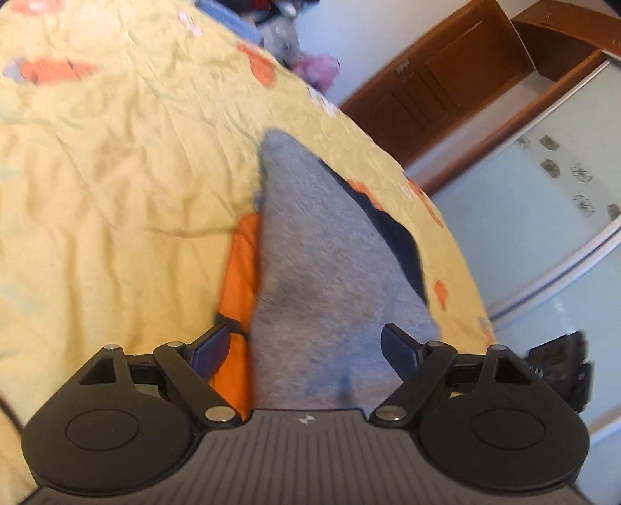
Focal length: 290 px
Estimate how far the yellow flowered bedspread seen at (116,175) lies from the brown door seen at (446,81) in the physical scene. Measure in cm. Return JSON. Answer: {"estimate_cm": 267.2}
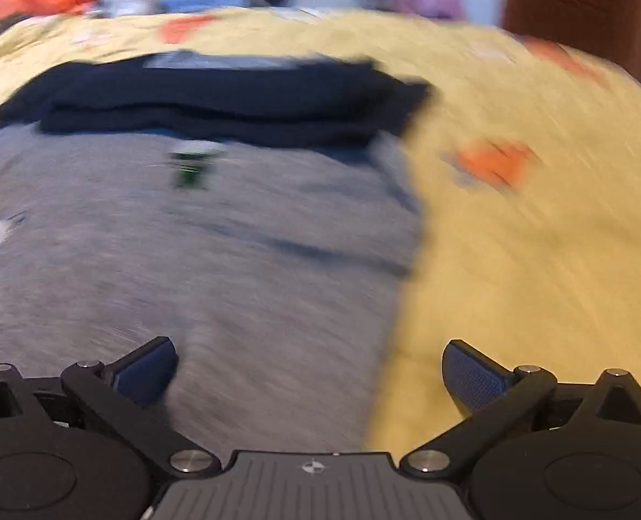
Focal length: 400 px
Estimate how far pixel (111,112) lies from the yellow bedspread seen at (560,265) in the physical scene. Measure in cm. Return JSON. Answer: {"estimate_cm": 33.6}
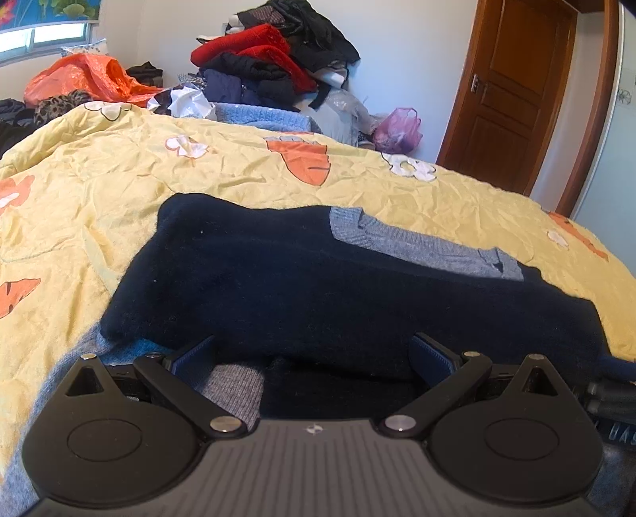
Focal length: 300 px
Estimate how far the dark blue sweater seen at (318,286) lies from the yellow blanket seen at (119,191) in the physical scene. Measure in cm. Return JSON. Answer: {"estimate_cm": 22.6}
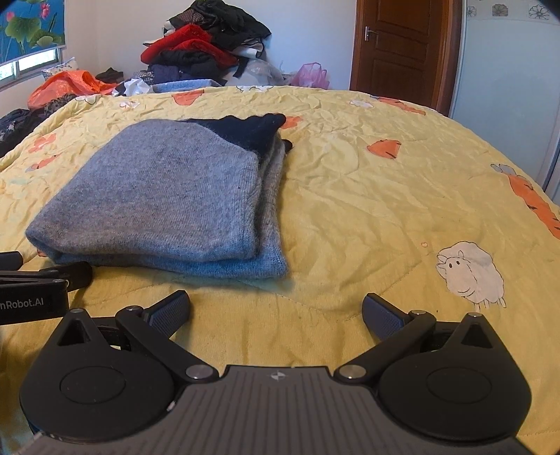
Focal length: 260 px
Estimate how far the quilt seen at (403,210) lies from pixel (361,146) in the physical scene. Measure in cm. Return JSON. Answer: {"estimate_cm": 15.0}
